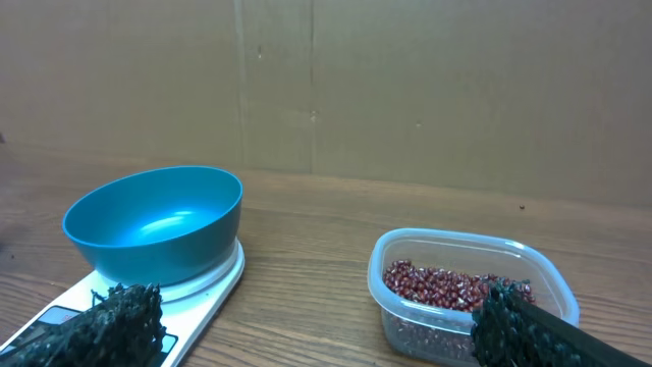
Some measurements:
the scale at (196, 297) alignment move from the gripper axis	4.9 in left; 6.4 in down
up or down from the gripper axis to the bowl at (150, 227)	down
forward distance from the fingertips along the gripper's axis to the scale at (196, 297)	6.8 in
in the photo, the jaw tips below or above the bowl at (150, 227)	below
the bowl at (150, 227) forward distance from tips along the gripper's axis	10.3 in
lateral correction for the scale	left
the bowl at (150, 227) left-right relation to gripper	left
